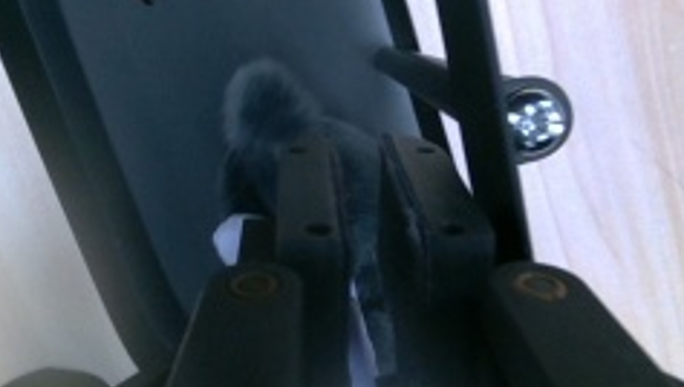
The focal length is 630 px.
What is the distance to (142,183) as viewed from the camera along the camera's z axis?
10.77 inches

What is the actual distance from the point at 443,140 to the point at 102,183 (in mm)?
149

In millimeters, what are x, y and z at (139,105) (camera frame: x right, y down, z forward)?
(-87, -38, 264)

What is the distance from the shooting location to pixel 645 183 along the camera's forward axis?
0.285 metres

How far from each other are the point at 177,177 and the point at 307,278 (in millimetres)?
210

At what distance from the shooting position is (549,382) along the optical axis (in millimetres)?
59

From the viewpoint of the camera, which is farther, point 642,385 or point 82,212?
point 82,212

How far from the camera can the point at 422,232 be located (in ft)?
0.260

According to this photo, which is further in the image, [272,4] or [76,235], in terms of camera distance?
[76,235]

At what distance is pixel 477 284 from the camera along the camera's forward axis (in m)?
0.078

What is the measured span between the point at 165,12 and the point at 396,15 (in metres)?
0.096

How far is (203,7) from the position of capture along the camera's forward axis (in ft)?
0.833

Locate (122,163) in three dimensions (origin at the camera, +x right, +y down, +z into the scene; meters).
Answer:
(-0.097, -0.013, 0.271)

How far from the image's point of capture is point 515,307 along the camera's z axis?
0.069 metres

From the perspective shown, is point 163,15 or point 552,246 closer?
point 163,15

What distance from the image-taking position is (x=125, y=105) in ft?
0.867

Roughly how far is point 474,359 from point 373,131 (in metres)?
0.193

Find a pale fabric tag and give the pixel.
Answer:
(367, 356)
